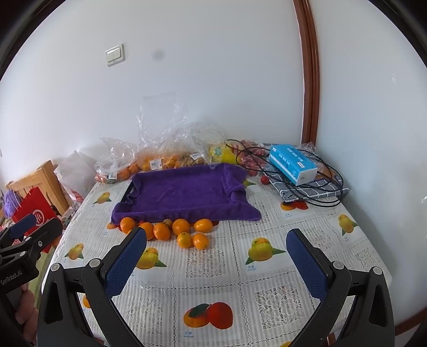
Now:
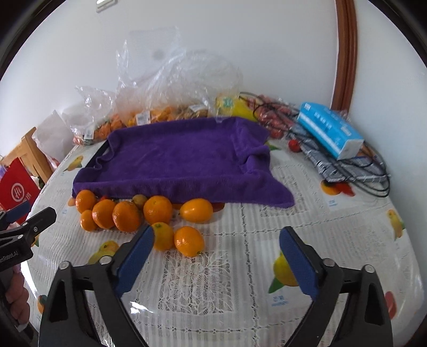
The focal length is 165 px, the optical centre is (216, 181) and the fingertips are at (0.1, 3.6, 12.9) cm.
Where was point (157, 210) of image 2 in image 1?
[181, 227]
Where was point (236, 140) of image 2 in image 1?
[224, 180]
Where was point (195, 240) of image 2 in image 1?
[203, 240]
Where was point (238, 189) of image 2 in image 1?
[226, 212]
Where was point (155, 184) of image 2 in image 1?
[178, 212]
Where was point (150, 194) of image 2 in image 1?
[174, 218]
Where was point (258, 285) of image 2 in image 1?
[239, 261]
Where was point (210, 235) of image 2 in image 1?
[212, 238]
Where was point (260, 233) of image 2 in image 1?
[240, 235]
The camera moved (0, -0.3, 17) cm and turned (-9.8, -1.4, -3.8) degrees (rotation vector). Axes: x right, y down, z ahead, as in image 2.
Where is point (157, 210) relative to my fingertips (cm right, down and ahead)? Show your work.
In image 1: (181, 227)
Lens distortion: small
With the camera's turn undone = (181, 227) rotated by (9.8, 1.4, 3.8) degrees = (184, 195)
Shift in x = 184 − 157 = 27 px
Pixels from centre = 184 − 216 = -32 px
Depth = (focal length × move right − pixels from centre × move ahead) ÷ shift = (165 × 0 − (-32) × 17) ÷ 27 = (0 − (-544)) ÷ 27 = 544 ÷ 27 = 20.1 cm
Right of the camera ≈ -7.7 cm
Down from the camera ≈ 3.8 cm
Offset = (right, down, depth) − fingertips = (-7.7, 3.8, 20.1) − (0.1, 3.6, 12.9) = (-7.8, 0.2, 7.2) cm
Would the fingertips close on that exact spot? no
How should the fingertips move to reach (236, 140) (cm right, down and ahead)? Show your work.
In image 1: (224, 180)
Lens distortion: too large to triangulate
Depth ≈ 31.7 cm
Right of the camera ≈ 3.9 cm
Down from the camera ≈ -8.1 cm
Offset = (right, down, depth) − fingertips = (3.9, -8.1, 31.7) − (0.1, 3.6, 12.9) = (3.8, -11.7, 18.8) cm
Would the fingertips close on that exact spot? no
